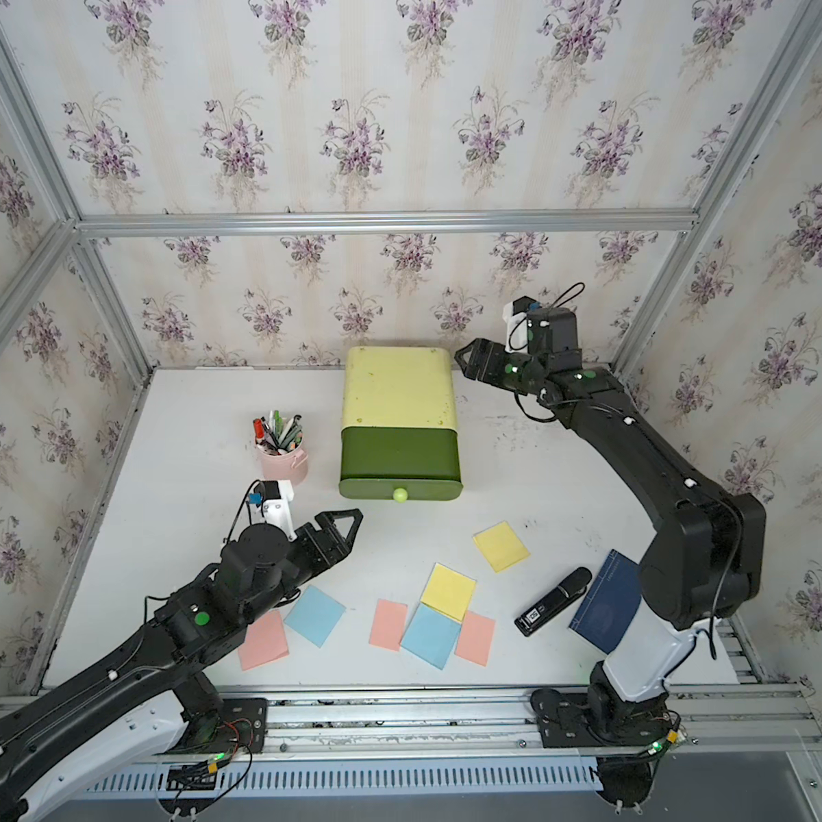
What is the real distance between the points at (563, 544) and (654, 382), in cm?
49.9
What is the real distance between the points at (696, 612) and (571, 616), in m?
0.394
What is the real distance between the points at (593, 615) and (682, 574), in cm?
42.6
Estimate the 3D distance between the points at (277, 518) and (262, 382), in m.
0.625
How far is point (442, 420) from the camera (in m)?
0.840
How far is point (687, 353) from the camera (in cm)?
101.9
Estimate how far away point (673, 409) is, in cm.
110.0
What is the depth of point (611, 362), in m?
1.277
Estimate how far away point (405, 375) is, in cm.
91.0
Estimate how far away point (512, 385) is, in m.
0.761
